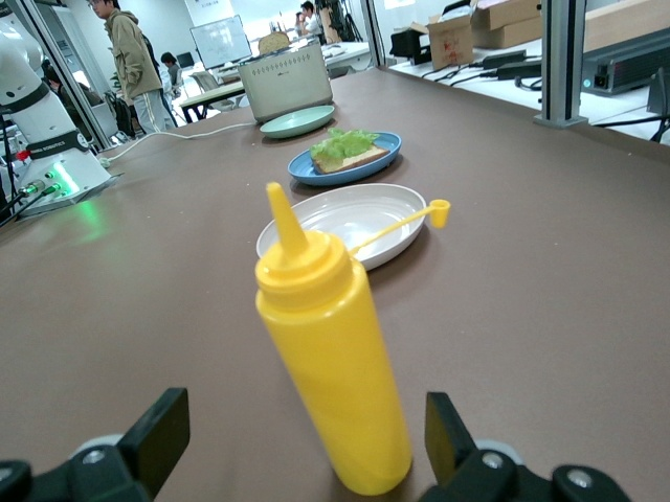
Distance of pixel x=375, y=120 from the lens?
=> 92.8 cm
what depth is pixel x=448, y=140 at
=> 69.3 cm
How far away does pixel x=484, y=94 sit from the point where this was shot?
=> 88.8 cm
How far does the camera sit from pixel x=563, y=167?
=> 50.4 cm
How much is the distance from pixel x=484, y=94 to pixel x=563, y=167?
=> 45.7 cm
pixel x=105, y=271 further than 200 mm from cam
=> yes
